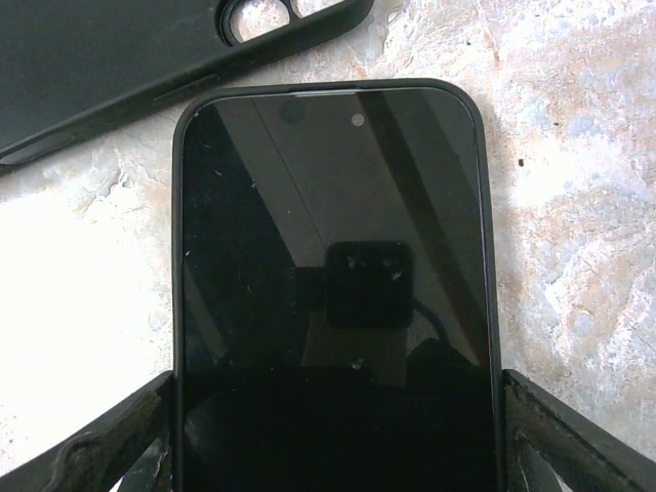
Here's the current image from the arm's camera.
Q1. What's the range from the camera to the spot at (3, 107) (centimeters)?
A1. Maybe 10.5 cm.

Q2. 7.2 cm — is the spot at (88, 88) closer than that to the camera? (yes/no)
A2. no

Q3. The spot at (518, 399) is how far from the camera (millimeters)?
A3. Around 82 mm.

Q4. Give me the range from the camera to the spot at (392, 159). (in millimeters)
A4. Roughly 93 mm.

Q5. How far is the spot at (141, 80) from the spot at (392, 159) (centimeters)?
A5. Close to 6.9 cm.

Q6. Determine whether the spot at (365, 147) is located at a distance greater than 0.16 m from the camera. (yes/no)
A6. no

